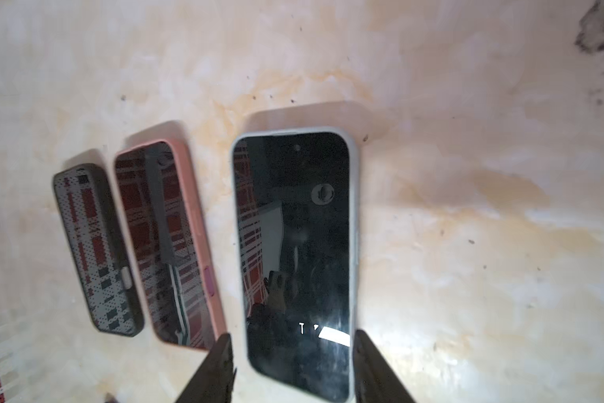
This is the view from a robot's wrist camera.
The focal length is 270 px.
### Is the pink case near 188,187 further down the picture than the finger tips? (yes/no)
No

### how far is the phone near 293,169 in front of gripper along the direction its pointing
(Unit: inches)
About 2.8in

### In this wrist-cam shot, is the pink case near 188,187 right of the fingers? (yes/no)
No

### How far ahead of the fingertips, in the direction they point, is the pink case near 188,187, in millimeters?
About 104mm

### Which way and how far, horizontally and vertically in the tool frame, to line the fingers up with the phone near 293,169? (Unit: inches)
Right by 0.2in / up by 1.5in

